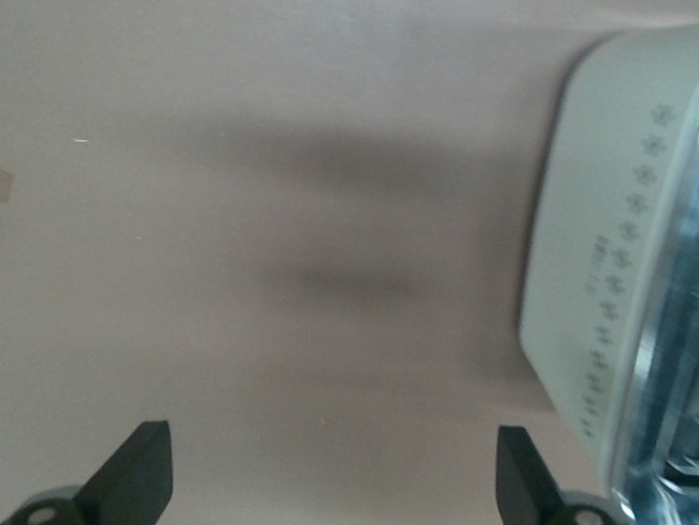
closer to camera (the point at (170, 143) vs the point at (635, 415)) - The point at (635, 415).
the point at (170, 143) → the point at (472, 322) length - 0.256 meters.
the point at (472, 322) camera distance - 0.424 meters.
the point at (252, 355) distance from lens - 0.438 meters.
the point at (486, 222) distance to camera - 0.398 meters.
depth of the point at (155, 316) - 0.430 meters.
